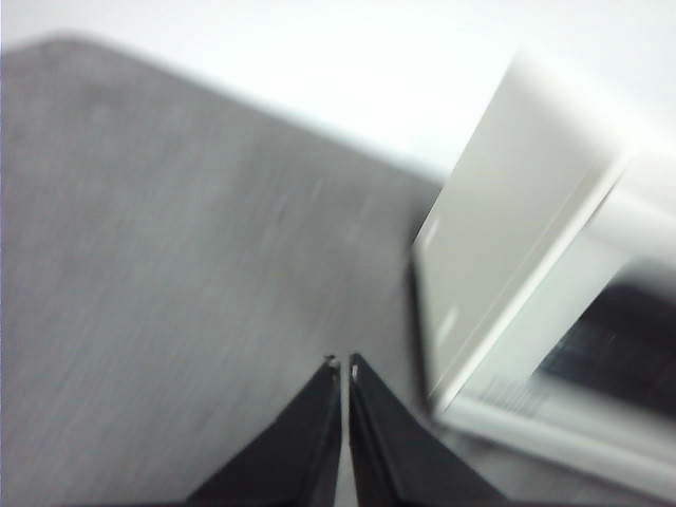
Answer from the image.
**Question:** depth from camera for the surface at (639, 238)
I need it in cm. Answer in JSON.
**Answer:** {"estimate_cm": 23.3}

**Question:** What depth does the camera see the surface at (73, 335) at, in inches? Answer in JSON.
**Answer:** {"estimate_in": 11.2}

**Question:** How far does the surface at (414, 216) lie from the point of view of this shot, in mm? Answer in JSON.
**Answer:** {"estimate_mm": 626}

